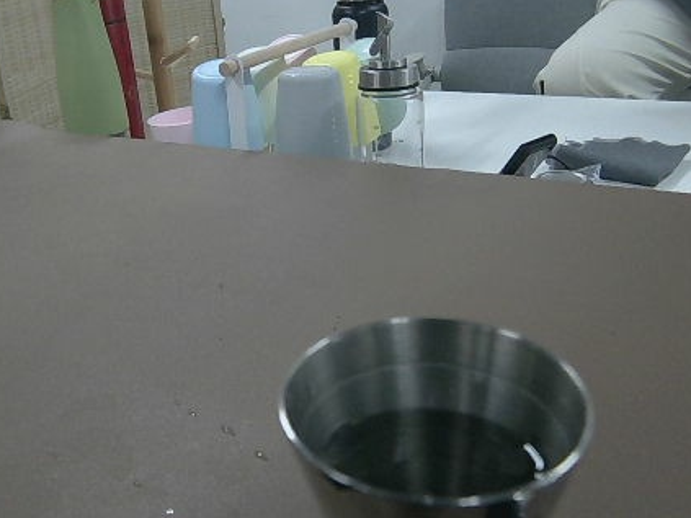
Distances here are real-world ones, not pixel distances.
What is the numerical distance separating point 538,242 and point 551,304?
2.99 inches

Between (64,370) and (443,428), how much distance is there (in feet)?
0.844

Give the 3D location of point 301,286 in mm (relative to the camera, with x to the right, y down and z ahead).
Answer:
(-24, 15, 414)

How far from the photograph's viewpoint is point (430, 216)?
0.497 meters

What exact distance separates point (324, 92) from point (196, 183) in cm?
15.6

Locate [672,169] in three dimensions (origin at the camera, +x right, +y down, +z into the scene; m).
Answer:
(0.349, -0.097, 0.837)

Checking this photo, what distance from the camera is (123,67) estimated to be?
0.864m

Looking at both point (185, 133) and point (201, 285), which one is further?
point (185, 133)

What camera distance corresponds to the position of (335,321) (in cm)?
37.8

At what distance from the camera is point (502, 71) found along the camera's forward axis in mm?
2236

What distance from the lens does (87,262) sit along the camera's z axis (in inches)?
18.19

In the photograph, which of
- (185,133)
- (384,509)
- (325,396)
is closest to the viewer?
(384,509)

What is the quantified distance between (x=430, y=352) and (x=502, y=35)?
225.6 cm

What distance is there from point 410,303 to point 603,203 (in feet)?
0.596

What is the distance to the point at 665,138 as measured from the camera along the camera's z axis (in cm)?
97.1

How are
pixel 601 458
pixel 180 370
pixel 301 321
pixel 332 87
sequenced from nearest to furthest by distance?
pixel 601 458 → pixel 180 370 → pixel 301 321 → pixel 332 87

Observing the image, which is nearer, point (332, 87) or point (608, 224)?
point (608, 224)

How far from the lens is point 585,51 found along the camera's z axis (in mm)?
1237

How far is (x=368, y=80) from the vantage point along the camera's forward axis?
2.100 feet

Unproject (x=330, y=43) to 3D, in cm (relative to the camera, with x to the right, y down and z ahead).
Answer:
(-1.6, -23.9, 83.3)

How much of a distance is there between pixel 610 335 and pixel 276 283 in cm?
17.1

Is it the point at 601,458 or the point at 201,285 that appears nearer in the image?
the point at 601,458

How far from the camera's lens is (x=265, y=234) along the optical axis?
484mm
